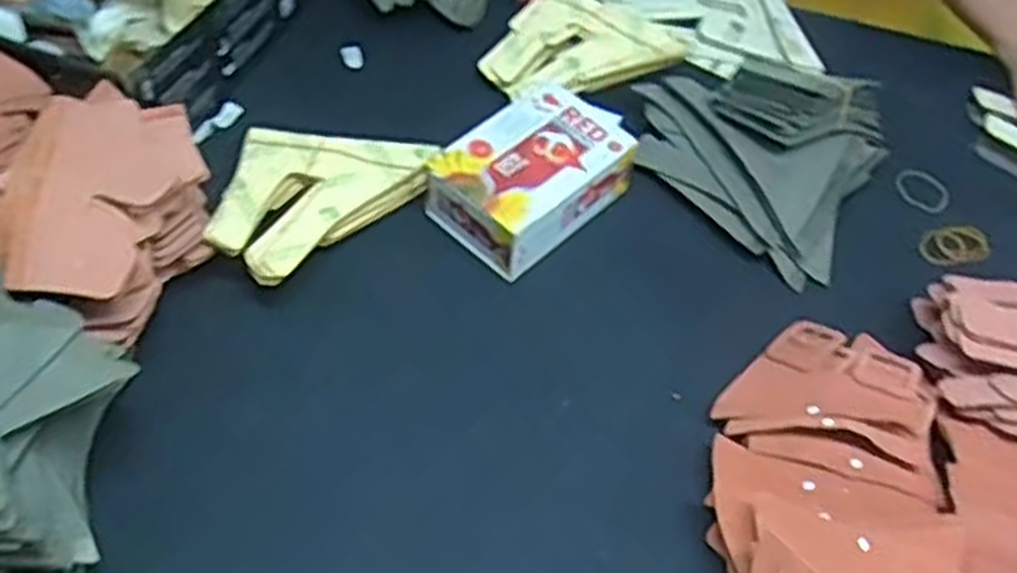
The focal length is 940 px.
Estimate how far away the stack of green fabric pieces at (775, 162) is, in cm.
86.1
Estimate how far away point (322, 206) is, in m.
0.785
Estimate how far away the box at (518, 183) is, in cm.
83.0
